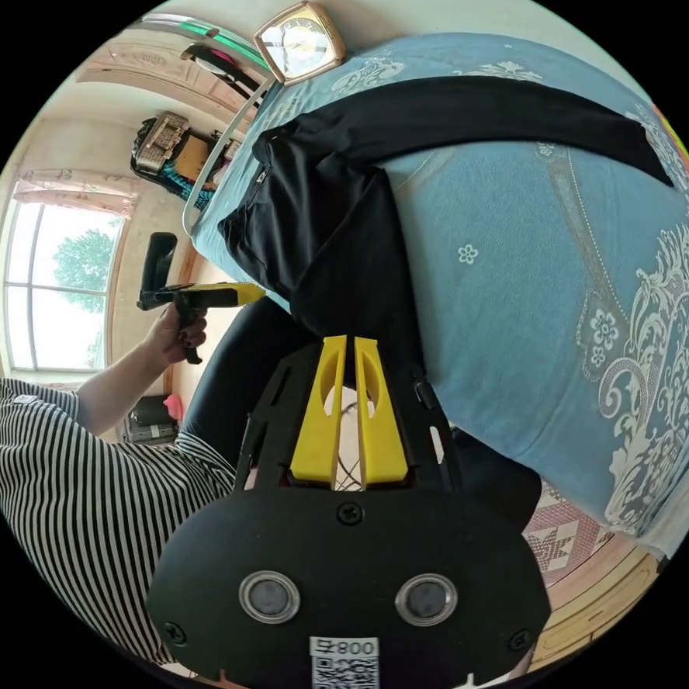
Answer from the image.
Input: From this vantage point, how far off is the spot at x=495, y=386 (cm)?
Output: Approximately 17.3cm.
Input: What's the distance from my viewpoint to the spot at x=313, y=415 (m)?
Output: Approximately 0.076m.
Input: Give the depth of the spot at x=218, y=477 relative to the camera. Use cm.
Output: Approximately 25.4cm.
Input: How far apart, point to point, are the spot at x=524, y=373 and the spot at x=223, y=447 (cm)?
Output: Approximately 40.2cm.
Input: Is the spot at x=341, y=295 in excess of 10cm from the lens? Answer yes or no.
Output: Yes.
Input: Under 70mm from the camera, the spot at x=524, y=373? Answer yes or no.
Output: No.
